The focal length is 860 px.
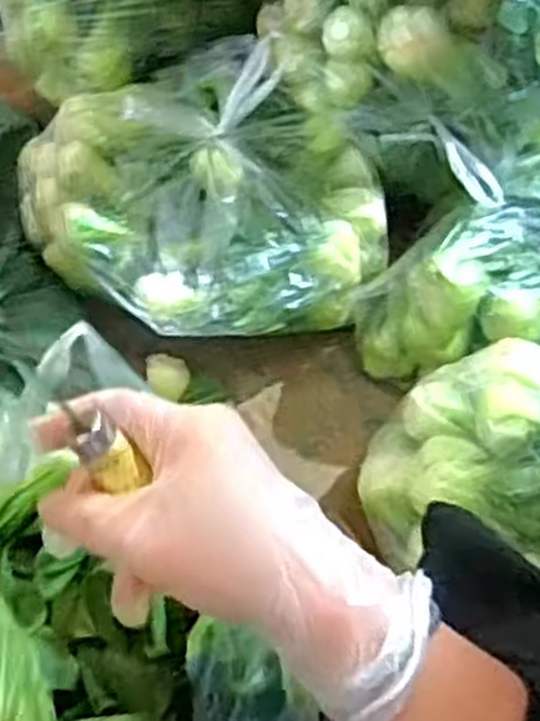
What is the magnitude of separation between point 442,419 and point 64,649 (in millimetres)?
350

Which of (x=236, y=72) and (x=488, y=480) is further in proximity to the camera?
(x=236, y=72)

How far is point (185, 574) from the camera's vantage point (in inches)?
12.90

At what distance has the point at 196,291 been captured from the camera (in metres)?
0.85

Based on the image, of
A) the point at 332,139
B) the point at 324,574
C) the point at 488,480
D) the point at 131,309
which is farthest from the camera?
the point at 332,139

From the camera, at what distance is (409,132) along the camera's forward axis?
0.90m

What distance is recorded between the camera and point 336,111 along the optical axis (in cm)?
91.0

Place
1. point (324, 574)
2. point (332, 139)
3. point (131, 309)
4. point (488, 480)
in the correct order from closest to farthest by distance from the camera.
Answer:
point (324, 574)
point (488, 480)
point (131, 309)
point (332, 139)

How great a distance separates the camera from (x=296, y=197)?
2.841ft

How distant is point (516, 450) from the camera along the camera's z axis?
27.95 inches

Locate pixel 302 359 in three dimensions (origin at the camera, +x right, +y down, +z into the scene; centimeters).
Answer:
(3.3, -0.4, 95.4)

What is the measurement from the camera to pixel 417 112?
0.92m

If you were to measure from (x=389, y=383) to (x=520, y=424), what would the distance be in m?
0.25

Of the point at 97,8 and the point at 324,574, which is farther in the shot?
the point at 97,8

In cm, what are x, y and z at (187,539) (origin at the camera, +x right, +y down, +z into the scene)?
(-3.1, 6.3, 32.6)

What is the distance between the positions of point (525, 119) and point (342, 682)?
0.73m

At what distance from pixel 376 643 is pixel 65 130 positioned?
677 millimetres

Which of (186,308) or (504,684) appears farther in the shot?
(186,308)

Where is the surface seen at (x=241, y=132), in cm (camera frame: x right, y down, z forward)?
(-2.9, -23.7, 87.8)

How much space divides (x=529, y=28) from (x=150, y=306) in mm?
474

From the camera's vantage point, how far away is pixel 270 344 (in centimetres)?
94.7

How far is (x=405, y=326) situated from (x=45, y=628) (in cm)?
45.1

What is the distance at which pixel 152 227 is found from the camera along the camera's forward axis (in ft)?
2.80
